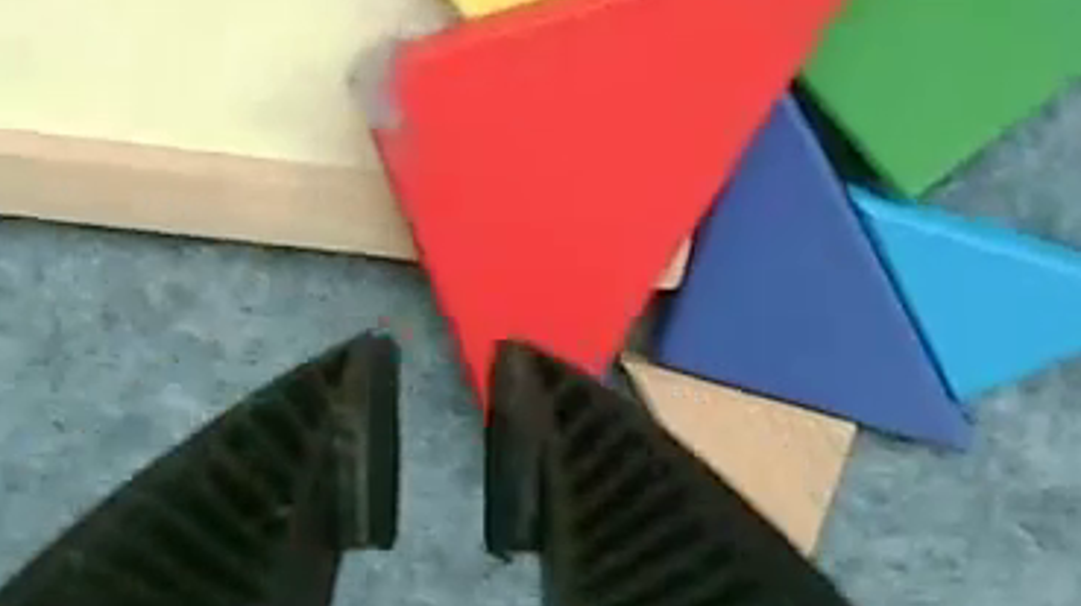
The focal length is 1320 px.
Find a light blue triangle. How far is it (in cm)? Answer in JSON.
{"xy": [1003, 303], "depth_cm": 17.8}
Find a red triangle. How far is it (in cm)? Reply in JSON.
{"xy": [561, 136], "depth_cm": 16.5}
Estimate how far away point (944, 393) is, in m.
0.183
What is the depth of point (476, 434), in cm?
19.7
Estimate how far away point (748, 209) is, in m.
0.177
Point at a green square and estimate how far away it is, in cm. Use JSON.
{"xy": [971, 19], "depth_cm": 16.7}
